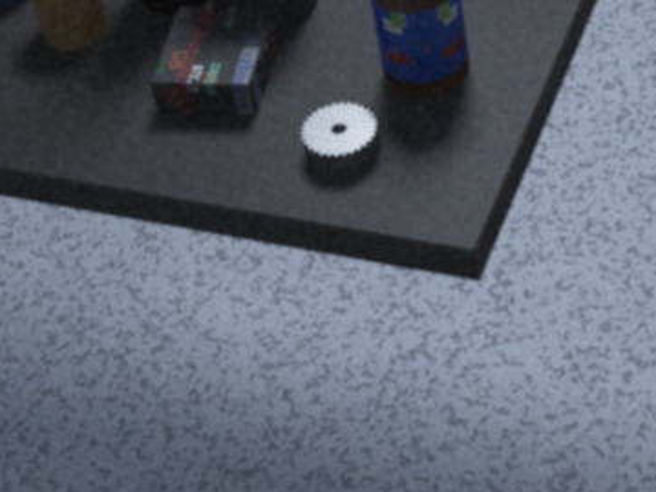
Relative to the camera, is the spot at pixel (587, 145) nearer than the box seen at (216, 61)?
A. Yes
B. No
Answer: B.
Range to the bottle seen at (417, 10)?
A. 2.6 m
B. 1.2 m
C. 3.9 m
D. 1.8 m
Answer: B.
Estimate the distance between the camera and the gear seen at (340, 139).
A. 2.6 m
B. 1.2 m
Answer: B.
